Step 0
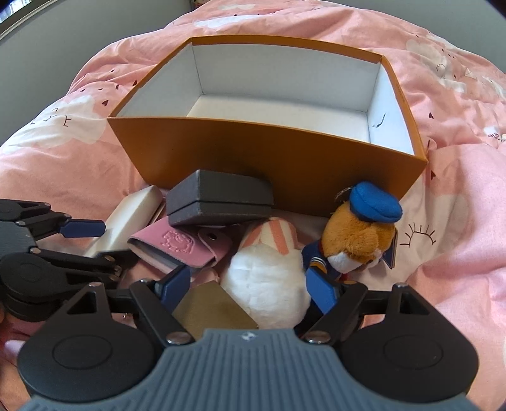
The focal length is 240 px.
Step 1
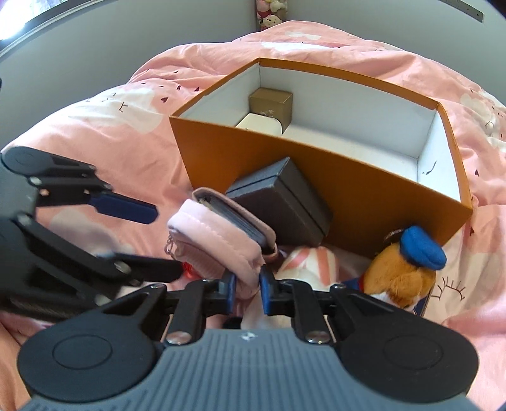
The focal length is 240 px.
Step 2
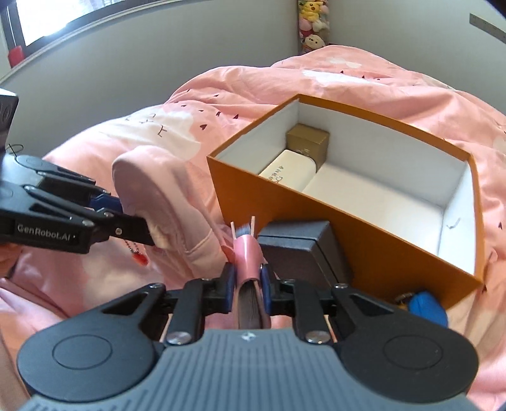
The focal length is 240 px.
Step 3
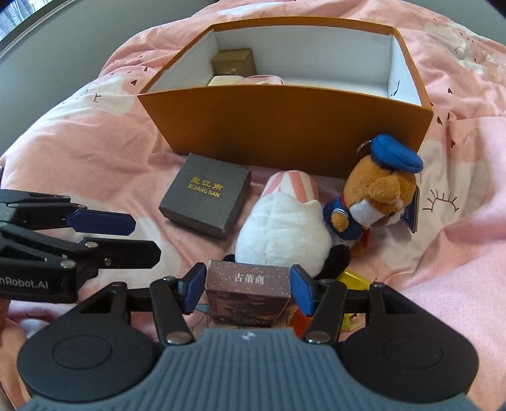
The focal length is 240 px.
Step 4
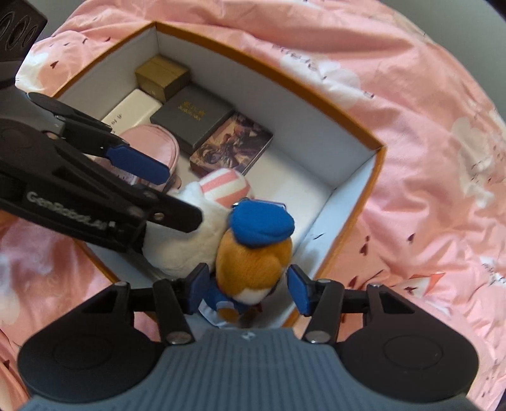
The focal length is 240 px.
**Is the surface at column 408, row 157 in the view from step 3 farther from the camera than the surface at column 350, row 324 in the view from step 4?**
no

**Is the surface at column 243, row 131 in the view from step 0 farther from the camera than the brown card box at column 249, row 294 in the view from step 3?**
yes

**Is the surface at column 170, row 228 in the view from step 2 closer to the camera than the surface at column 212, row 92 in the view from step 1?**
yes

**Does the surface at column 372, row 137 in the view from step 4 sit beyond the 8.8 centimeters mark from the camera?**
yes

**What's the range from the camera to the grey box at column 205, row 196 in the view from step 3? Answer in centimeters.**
23.0

